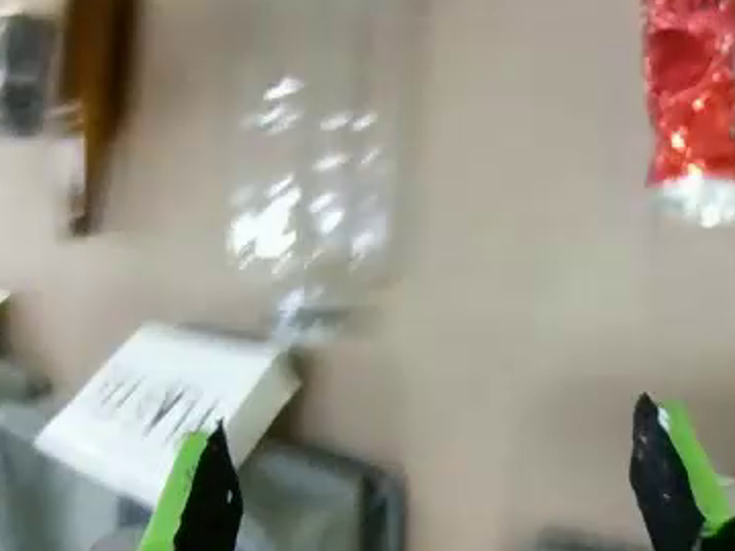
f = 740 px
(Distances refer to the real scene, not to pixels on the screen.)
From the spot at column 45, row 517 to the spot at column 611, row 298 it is 43 cm.
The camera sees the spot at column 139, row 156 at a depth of 49 cm.
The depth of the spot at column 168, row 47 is 48 cm.
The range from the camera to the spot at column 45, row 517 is 50 cm.
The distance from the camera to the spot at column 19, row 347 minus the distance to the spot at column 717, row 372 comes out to 30 cm.
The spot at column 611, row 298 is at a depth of 31 cm.
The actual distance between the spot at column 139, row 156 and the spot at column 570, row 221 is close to 30 cm.
